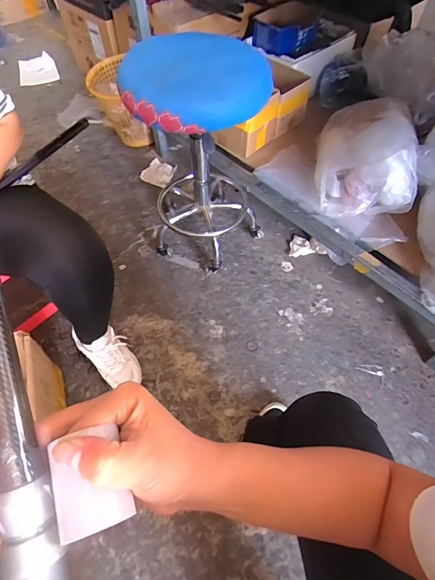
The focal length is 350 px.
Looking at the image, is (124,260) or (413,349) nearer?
(413,349)

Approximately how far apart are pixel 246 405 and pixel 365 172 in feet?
2.235

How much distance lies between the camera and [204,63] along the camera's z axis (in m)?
0.664

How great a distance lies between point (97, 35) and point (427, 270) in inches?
59.97

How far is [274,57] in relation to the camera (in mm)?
1215

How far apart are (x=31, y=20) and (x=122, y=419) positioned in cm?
257.7

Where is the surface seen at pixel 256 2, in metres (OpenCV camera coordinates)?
(0.133, -0.973, 1.181)

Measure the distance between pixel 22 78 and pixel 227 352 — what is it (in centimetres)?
169.3

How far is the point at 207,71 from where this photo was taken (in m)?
0.663

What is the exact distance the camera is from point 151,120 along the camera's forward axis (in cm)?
69.2

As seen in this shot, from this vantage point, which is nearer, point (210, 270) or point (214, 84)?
point (214, 84)

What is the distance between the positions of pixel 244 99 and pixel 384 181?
1.387 feet

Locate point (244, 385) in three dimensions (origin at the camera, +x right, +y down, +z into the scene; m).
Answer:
(0.070, 0.250, 0.917)

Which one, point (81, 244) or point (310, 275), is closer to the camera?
point (81, 244)

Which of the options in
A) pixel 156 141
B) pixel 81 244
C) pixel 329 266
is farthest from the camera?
pixel 156 141

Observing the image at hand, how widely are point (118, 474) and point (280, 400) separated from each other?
0.779 metres

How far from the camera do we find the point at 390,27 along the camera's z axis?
3.734 ft

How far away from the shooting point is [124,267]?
110.7cm

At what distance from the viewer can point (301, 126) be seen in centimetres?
140.7

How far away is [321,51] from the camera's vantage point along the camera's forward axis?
1203mm

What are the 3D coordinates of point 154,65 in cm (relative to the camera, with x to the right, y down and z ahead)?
(-12.3, -43.6, 67.8)

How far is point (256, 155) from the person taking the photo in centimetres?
117.5

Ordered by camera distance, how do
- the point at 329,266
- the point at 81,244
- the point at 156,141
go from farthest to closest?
the point at 156,141 → the point at 329,266 → the point at 81,244
